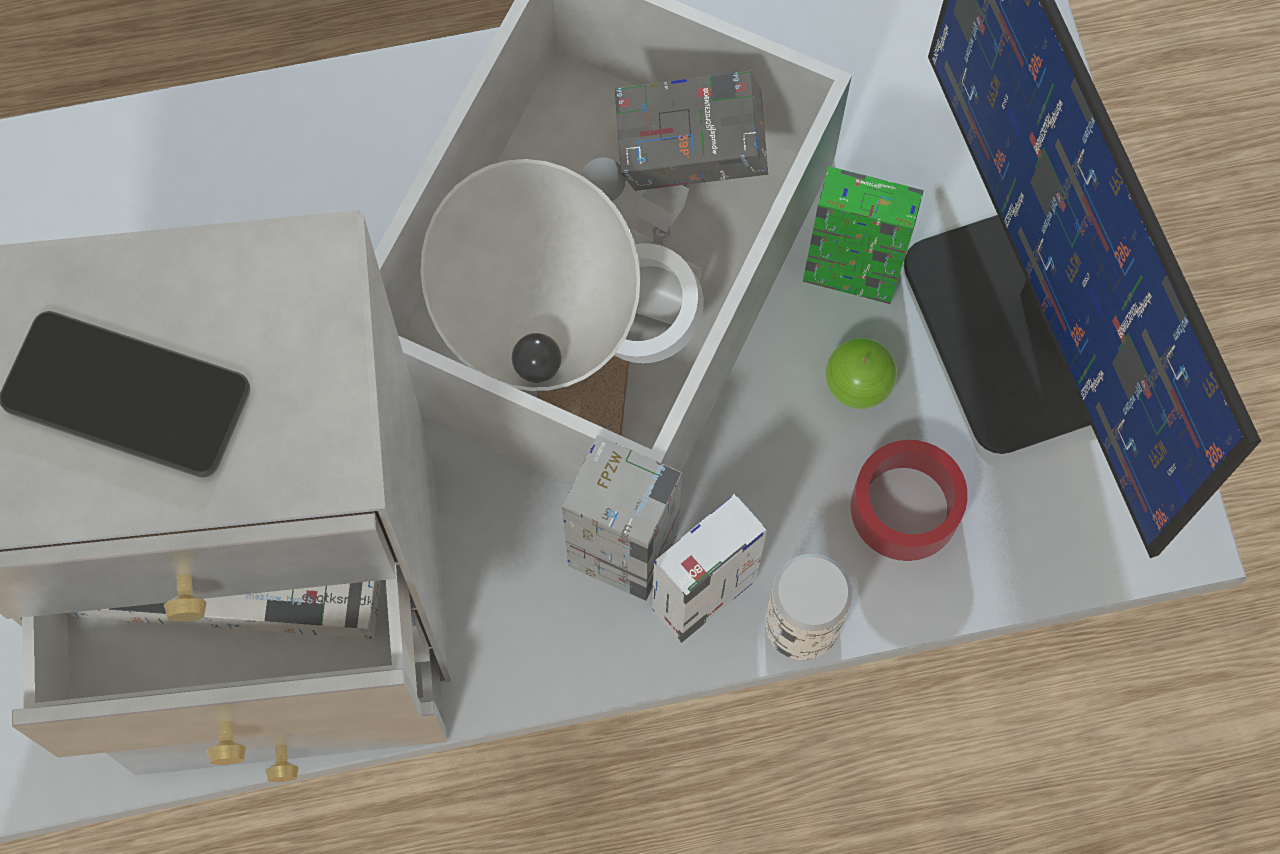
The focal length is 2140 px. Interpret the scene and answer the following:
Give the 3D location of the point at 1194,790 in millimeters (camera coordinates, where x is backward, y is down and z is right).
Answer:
(-2589, 441, 672)

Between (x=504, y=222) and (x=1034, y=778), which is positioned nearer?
(x=504, y=222)

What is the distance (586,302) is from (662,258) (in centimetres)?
8.2

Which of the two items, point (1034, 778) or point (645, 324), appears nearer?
point (645, 324)

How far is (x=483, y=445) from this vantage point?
194.1 cm

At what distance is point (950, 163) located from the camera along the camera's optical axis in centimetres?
203.4

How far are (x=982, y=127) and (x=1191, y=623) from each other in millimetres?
991

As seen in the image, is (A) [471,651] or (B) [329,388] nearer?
(B) [329,388]

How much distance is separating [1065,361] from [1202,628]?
890mm

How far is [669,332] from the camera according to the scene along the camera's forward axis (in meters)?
1.86

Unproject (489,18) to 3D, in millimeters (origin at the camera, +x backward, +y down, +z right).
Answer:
(-2920, -559, -206)

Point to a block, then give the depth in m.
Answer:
(662, 205), 1.910 m

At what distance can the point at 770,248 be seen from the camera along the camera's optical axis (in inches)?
72.79

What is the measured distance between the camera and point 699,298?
6.139 ft

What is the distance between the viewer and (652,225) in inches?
79.08

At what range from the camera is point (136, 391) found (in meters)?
1.38

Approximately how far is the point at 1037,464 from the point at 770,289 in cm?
29.3

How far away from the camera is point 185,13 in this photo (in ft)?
9.58
